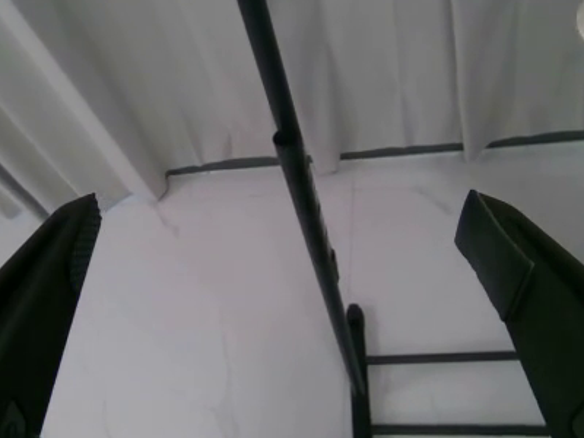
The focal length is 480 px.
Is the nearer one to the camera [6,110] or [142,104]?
[6,110]

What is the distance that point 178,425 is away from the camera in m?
1.036

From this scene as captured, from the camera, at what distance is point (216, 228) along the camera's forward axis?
1.370 metres

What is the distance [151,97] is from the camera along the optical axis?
130.9 centimetres

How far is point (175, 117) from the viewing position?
4.524 feet

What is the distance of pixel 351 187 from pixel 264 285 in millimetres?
375

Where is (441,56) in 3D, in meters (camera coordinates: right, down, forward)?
(0.349, -0.385, 1.162)

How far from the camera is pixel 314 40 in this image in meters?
1.142

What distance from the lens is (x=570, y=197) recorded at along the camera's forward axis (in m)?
1.202

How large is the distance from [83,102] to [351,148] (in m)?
0.746

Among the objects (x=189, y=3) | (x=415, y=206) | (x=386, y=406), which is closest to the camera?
(x=386, y=406)

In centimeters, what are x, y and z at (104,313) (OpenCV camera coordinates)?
(-52.0, 26.2, 126.1)

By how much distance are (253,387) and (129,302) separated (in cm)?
44.1

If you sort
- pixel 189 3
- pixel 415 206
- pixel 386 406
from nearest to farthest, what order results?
pixel 386 406 → pixel 189 3 → pixel 415 206

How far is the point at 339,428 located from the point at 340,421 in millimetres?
15

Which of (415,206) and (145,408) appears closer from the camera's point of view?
(145,408)

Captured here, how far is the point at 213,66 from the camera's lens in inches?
48.61

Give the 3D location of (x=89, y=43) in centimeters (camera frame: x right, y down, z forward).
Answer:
(-51.3, -44.7, 115.2)

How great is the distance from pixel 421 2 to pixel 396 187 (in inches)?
18.49

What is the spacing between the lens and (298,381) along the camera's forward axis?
1.052m

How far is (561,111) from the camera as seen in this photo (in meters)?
1.250

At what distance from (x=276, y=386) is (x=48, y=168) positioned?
3.090 ft

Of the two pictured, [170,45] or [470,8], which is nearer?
[470,8]
